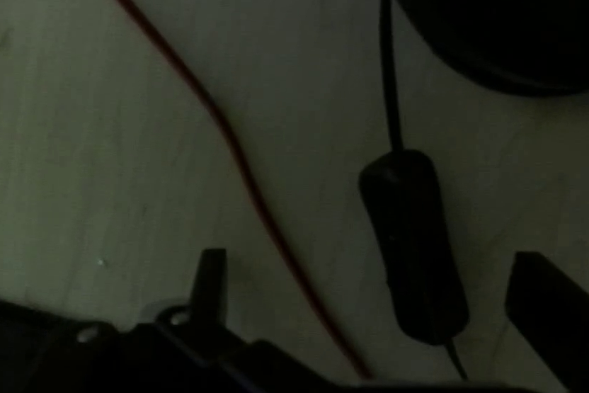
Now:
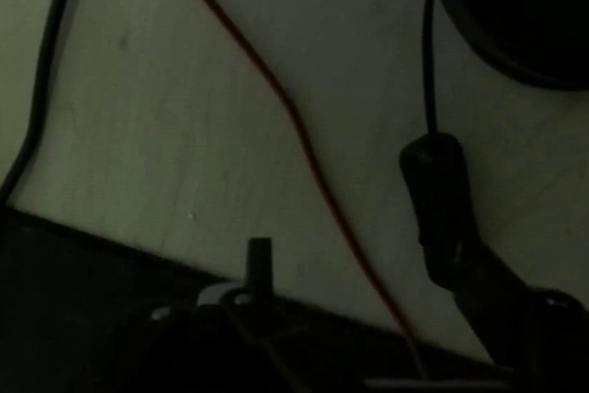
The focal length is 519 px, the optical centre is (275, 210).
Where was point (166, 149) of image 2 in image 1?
[64, 176]
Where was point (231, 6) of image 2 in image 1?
out of view
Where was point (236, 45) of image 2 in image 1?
[151, 44]
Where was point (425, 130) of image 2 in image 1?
[388, 147]
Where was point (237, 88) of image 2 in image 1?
[154, 97]
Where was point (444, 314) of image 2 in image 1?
[418, 366]
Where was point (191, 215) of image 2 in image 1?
[100, 260]
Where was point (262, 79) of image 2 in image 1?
[185, 86]
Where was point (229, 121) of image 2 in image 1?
[145, 139]
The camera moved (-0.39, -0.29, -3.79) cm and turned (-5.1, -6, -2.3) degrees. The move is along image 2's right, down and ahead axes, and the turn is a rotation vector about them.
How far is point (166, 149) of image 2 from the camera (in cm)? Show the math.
Match in image 1: (64, 176)
Lens distortion: small
Without the rotation = (64, 176) rotated by (5.1, 6, 2.3) degrees = (126, 124)
Shift in x = 126 - 166 = -40 px
Pixels from centre = 126 - 275 = -149 px
Depth = (focal length * move right - pixels from centre * move ahead) / shift = (519 * (-0.39) - (-149) * (-3.79)) / (-40) = (-202.41 - 564.71) / (-40) = -767.12 / (-40) = 19.2 cm
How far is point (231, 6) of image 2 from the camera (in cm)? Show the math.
Match in image 1: out of view, so can't triangulate
Depth by eye ~ 17.8 cm
